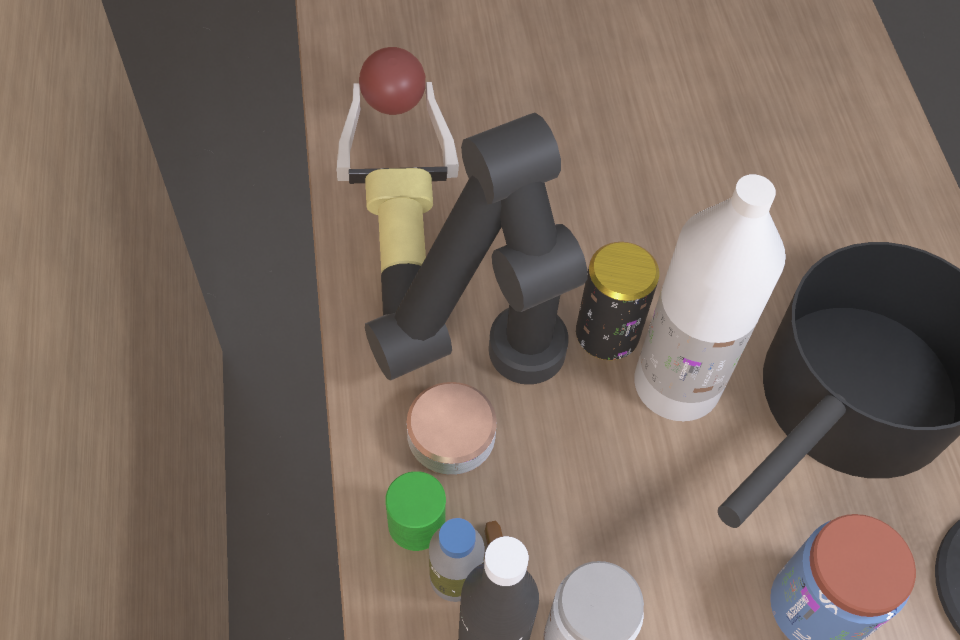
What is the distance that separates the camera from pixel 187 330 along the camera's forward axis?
1752mm

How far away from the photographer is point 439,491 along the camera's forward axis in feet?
3.13

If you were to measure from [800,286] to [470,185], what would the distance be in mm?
330

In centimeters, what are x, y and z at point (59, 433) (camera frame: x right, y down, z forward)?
(-38.6, 10.4, 99.6)

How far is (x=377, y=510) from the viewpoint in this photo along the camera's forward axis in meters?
1.01

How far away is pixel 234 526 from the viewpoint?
1.95 meters

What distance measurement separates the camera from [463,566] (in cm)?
89.9

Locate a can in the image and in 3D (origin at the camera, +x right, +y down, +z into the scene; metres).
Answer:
[451, 428], at (-0.027, 0.102, 1.015)

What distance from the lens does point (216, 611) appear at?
5.743 ft

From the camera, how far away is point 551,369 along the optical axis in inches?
41.90

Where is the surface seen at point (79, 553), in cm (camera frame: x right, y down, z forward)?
(-37.7, 22.0, 102.0)

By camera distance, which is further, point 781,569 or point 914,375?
point 914,375

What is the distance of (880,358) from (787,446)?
0.828ft

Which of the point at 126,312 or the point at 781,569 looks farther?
the point at 126,312

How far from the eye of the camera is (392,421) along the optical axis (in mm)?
1056

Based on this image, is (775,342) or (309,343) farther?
(309,343)

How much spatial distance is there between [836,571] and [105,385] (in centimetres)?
77.4

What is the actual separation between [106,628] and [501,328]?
1.630 feet

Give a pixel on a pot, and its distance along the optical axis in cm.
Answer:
(869, 357), 110.7 cm
